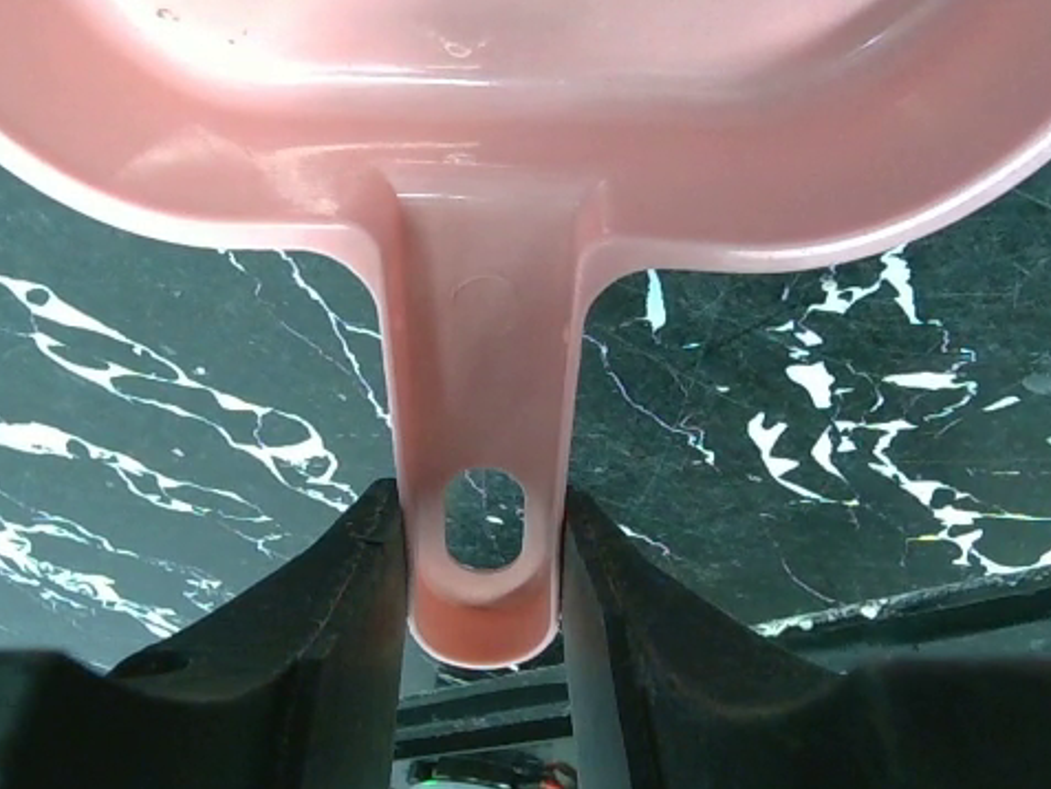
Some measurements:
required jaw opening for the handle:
2.6 cm.
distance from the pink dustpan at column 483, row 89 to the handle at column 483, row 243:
2.4 cm.
